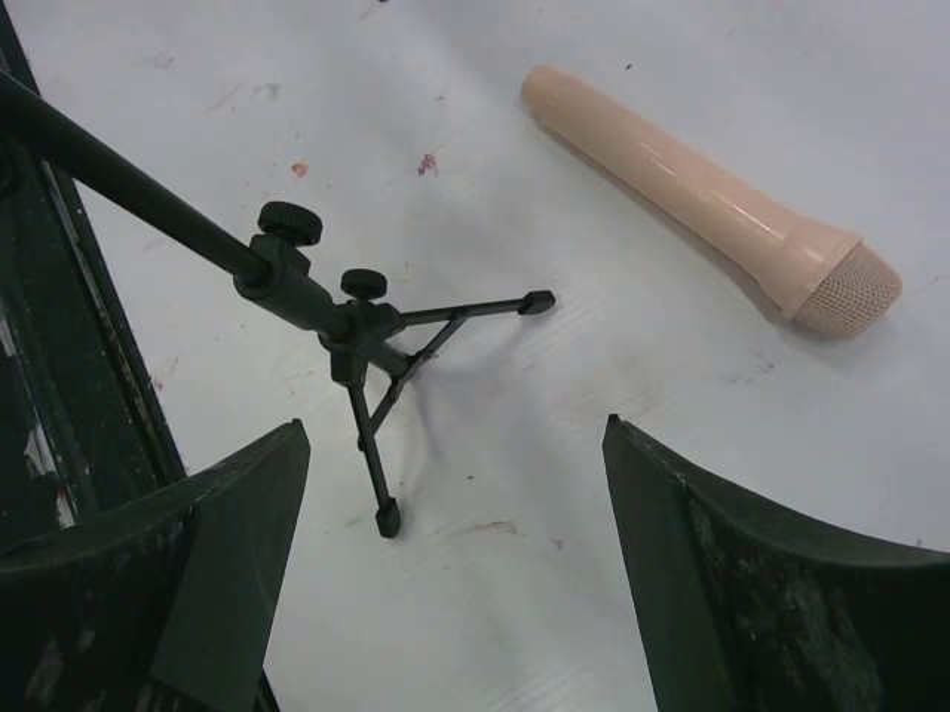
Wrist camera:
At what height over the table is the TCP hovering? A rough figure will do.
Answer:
approx. 182 mm
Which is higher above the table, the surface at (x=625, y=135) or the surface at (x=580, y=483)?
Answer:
the surface at (x=625, y=135)
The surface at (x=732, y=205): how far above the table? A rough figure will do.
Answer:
approx. 33 mm
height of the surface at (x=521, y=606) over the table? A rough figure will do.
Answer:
approx. 0 mm
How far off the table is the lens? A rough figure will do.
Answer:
approx. 327 mm
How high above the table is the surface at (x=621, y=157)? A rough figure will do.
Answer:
approx. 24 mm
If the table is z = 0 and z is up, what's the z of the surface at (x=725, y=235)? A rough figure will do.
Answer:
approx. 28 mm
